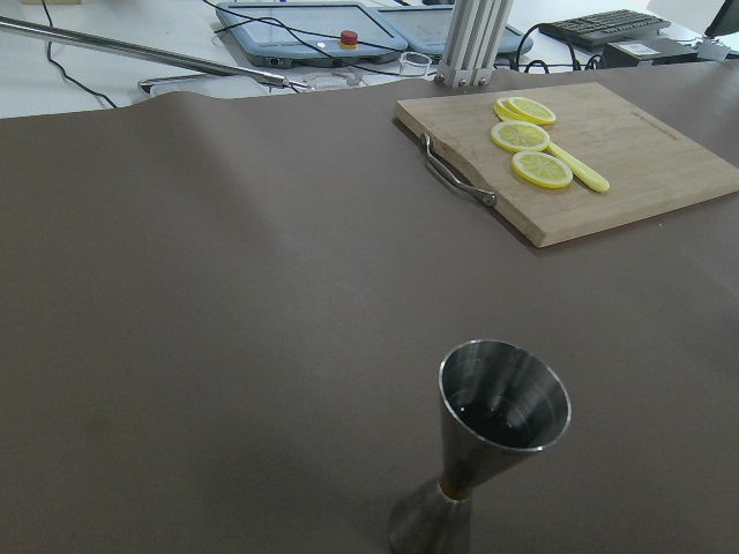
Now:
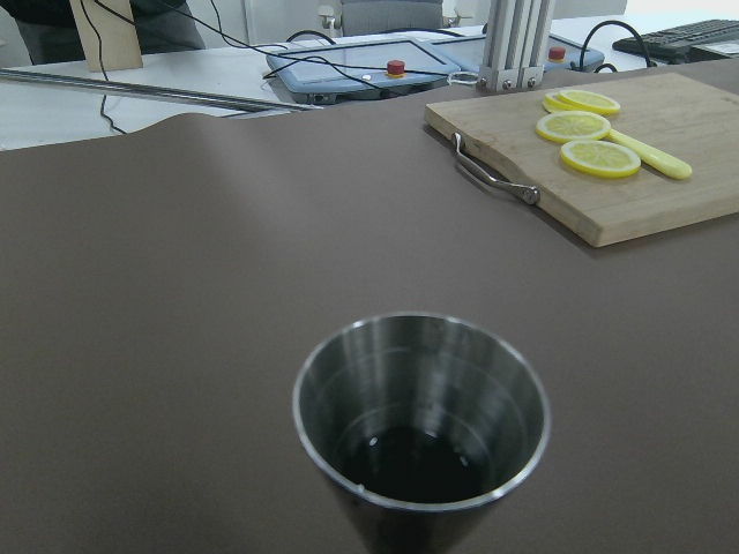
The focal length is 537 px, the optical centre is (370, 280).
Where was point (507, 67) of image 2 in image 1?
[463, 67]
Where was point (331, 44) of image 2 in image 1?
[281, 2]
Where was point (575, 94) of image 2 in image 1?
[520, 102]
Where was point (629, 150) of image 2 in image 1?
[564, 164]
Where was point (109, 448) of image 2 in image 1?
[201, 408]
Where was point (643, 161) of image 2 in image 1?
[574, 174]
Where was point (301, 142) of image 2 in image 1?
[289, 130]
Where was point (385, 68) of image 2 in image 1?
[338, 37]
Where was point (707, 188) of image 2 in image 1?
[619, 201]
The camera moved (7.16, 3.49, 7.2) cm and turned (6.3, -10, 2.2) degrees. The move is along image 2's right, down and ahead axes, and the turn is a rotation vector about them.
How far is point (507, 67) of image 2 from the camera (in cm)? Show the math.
In image 1: (463, 67)
Lens distortion: small
With the camera's turn undone = (463, 67) rotated by (-6.3, 10, -2.2) degrees = (551, 120)
Shift in y = 120 − 67 = 53 px
Pixels from centre = 120 − 280 = -160 px
Depth = (focal length × move down − pixels from centre × move ahead) ÷ shift = (537 × 3.49 − (-160) × 7.2) ÷ 53 = (1874.13 − (-1152)) ÷ 53 = 3026.13 ÷ 53 = 57.1 cm
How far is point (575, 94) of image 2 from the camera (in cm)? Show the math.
In image 1: (520, 102)
Lens distortion: small
With the camera's turn undone = (520, 102) rotated by (-6.3, 10, -2.2) degrees = (614, 149)
Shift in y = 149 − 94 = 55 px
Pixels from centre = 149 − 280 = -131 px
Depth = (focal length × move down − pixels from centre × move ahead) ÷ shift = (537 × 3.49 − (-131) × 7.2) ÷ 55 = (1874.13 − (-943.2)) ÷ 55 = 2817.33 ÷ 55 = 51.2 cm
